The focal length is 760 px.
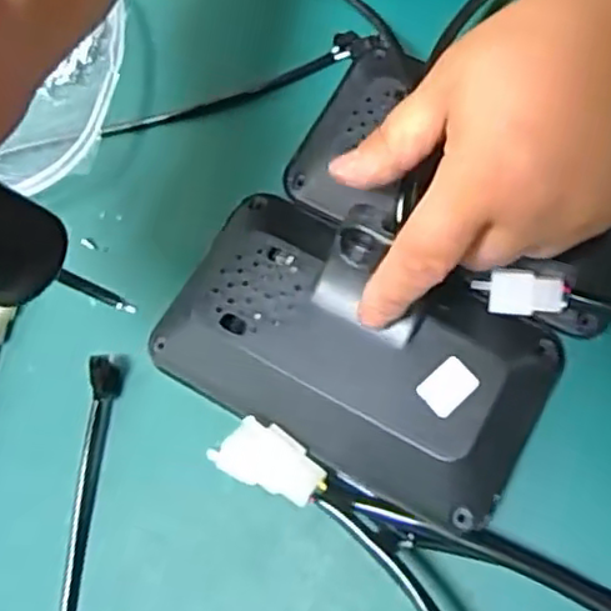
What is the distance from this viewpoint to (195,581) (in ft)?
1.100

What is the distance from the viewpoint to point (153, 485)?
34.8 cm

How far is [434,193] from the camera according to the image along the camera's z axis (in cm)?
26.2

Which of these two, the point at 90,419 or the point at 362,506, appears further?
the point at 90,419

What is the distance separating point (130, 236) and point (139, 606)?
0.526ft

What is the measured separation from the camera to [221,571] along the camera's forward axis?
33.4 cm

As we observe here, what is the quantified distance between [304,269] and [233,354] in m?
0.045

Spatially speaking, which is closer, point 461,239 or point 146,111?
point 461,239

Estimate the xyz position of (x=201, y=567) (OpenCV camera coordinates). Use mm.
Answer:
(-40, 105, 336)

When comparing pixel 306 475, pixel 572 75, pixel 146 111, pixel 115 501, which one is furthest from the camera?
pixel 146 111

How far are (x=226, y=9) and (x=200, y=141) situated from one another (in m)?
0.081

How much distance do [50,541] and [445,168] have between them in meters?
0.221

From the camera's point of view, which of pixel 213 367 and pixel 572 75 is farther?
pixel 213 367

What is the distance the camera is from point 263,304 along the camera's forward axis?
32.2 centimetres

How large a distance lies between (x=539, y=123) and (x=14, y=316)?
10.14 inches

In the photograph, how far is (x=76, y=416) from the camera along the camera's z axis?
35.2 cm

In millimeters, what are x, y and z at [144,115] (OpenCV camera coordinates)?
(-81, -98, 396)

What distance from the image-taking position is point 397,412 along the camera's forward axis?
0.299 meters

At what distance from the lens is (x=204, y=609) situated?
1.090ft

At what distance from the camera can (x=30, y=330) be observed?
374mm

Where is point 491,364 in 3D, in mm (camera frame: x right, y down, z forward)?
(73, 23, 295)

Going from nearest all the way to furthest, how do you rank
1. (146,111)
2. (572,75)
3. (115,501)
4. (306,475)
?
(572,75)
(306,475)
(115,501)
(146,111)

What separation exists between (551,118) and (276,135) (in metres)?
0.175
